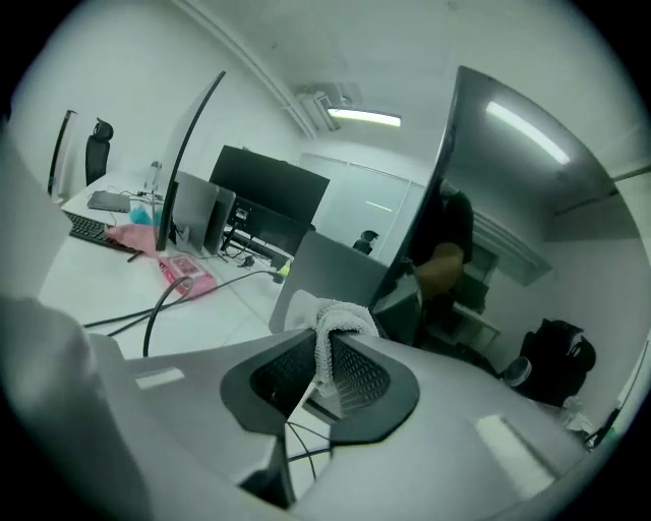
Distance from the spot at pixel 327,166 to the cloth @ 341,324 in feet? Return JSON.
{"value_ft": 10.7}
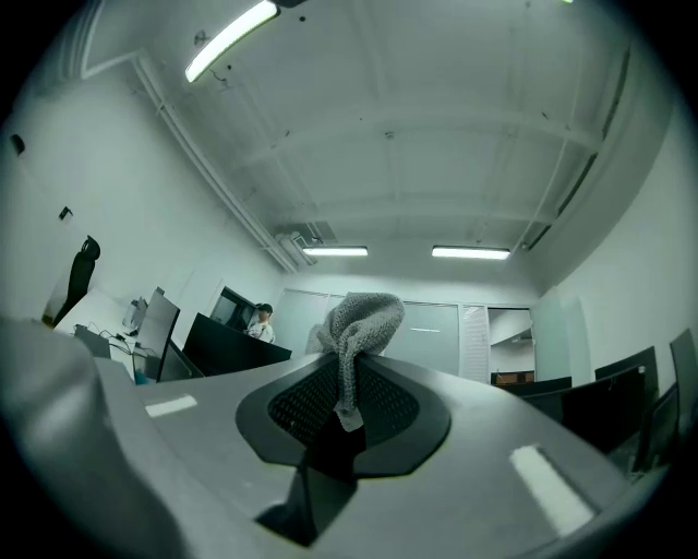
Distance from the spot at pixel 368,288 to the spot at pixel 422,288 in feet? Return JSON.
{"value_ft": 3.2}
